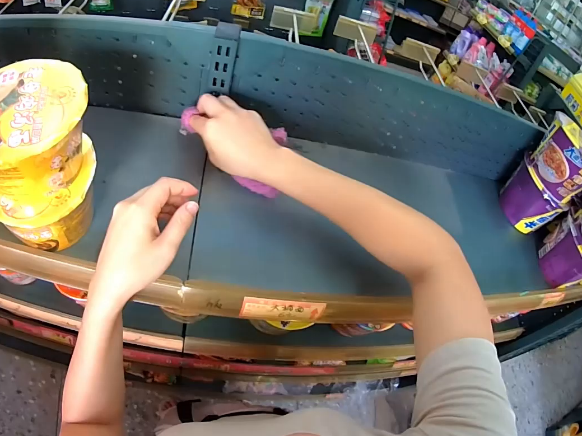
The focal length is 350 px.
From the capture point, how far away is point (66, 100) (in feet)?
0.758

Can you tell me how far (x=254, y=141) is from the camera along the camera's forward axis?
0.382 meters

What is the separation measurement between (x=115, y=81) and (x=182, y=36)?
137 mm

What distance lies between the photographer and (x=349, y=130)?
20.75 inches

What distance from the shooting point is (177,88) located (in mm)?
448

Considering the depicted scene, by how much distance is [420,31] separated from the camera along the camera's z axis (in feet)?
10.590

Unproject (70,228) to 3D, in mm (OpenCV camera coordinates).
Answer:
(-225, 17, 302)

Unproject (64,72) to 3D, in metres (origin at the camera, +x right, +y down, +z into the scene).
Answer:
(-0.207, -0.131, 0.245)

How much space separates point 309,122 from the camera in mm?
508

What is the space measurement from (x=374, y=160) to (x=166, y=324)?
0.468 meters

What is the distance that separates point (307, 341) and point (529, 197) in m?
0.517

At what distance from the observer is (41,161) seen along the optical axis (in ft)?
0.716

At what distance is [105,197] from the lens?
37.5 cm

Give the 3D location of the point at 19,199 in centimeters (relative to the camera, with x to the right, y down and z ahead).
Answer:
(-24.9, -1.0, 24.6)

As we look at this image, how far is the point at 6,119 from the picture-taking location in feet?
0.661
